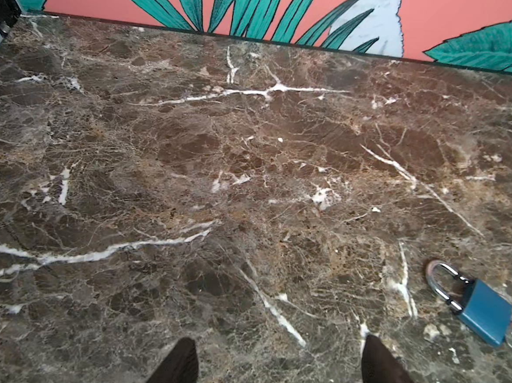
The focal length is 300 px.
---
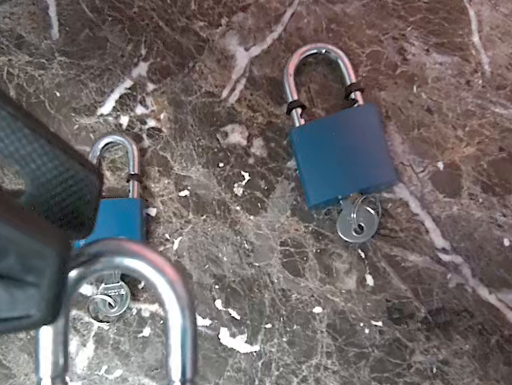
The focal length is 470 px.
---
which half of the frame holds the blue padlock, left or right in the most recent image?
right
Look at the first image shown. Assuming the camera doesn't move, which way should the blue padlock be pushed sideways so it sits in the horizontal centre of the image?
left
